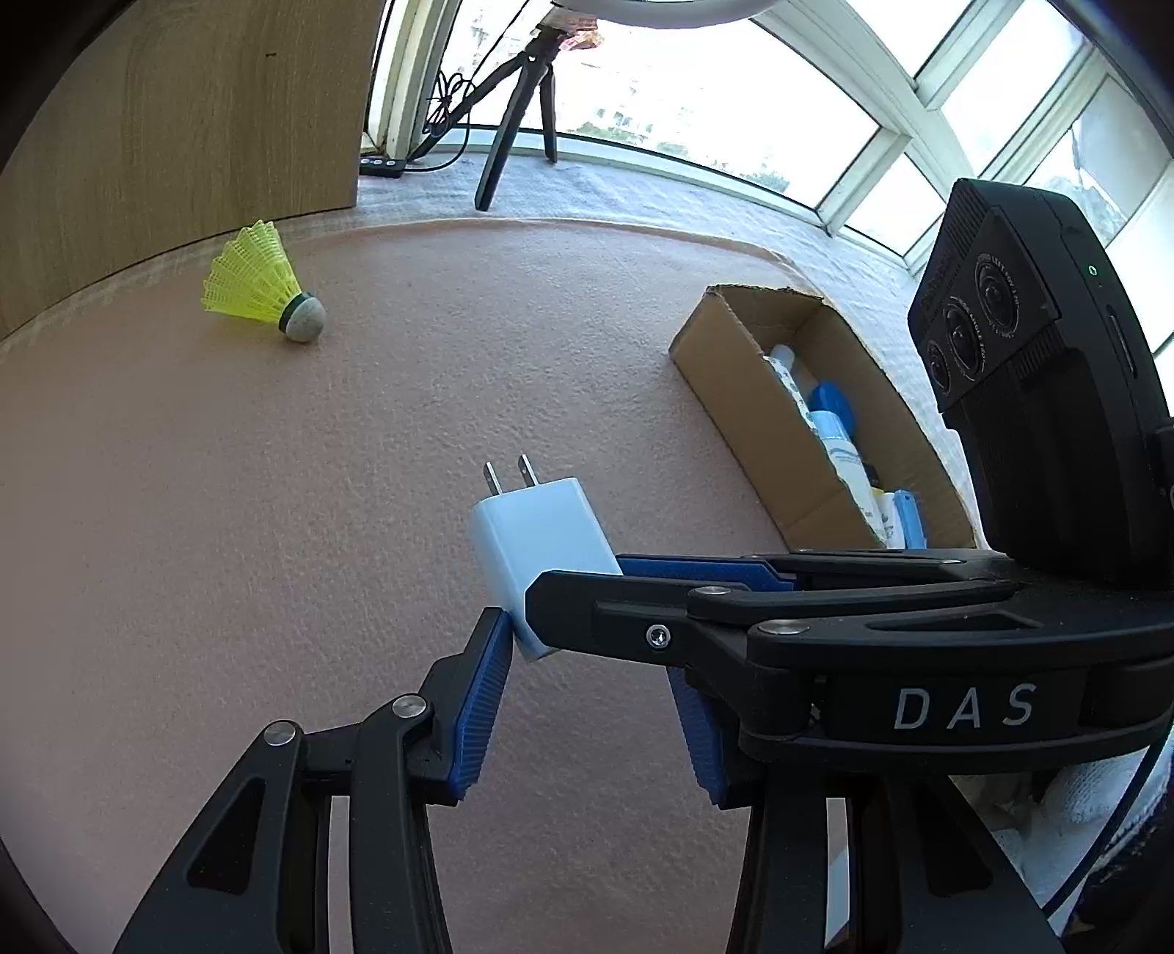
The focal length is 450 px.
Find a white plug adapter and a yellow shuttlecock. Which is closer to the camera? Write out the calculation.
White plug adapter: pixel (540, 528), depth: about 12.7 cm
Yellow shuttlecock: pixel (250, 279), depth: about 16.9 cm
Comparison: 12.7 < 16.9
Answer: white plug adapter
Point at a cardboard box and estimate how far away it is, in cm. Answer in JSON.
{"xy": [735, 326], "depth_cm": 25.7}
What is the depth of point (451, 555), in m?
0.19
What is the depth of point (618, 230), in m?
0.39
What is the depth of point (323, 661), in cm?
14.7
